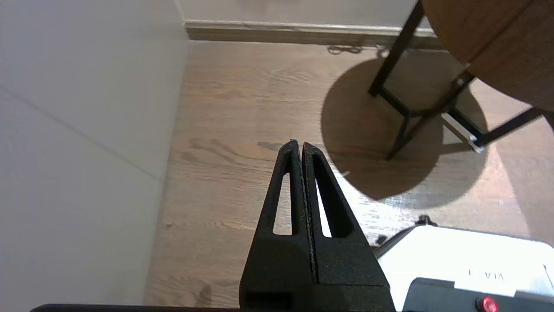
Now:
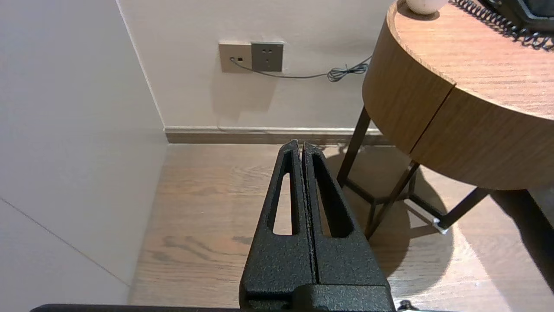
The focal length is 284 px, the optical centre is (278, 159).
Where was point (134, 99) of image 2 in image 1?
out of view
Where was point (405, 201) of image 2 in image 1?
[442, 115]
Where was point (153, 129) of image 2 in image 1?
[173, 24]
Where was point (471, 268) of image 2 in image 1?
[499, 188]
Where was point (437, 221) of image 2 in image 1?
[474, 139]
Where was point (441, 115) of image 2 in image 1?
[528, 14]
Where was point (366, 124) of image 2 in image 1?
[416, 22]
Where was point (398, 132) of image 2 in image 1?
[460, 36]
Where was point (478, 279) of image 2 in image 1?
[503, 198]
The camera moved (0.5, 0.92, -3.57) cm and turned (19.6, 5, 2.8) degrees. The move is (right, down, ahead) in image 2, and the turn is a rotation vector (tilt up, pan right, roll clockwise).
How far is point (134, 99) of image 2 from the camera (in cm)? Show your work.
In image 1: out of view, so can't triangulate
Estimated depth ≈ 77.6 cm
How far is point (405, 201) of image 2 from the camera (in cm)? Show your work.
In image 1: (442, 115)
Lens distortion: small
Without the rotation = (442, 115) rotated by (-19.6, -5, -2.8) degrees = (411, 206)
Parallax in x = 411 - 405 = 6 px, too small to triangulate
Estimated depth ≈ 96.5 cm
